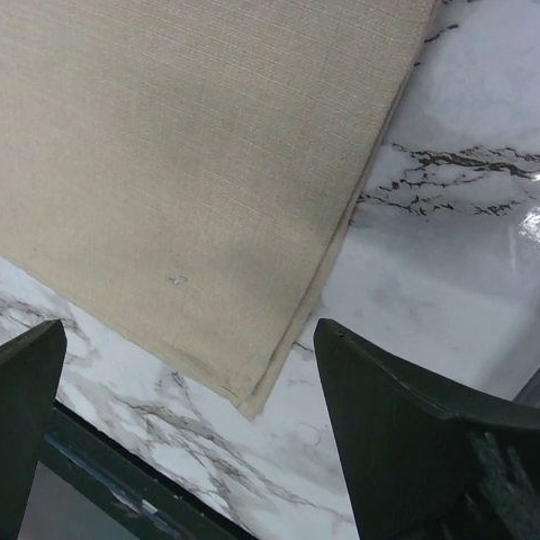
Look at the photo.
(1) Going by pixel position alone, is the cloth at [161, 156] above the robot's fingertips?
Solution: Yes
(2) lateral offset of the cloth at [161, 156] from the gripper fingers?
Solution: Left: 1.3 cm
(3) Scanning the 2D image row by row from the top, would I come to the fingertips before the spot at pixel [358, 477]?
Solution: Yes
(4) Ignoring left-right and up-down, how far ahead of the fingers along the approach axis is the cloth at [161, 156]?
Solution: 9.0 cm
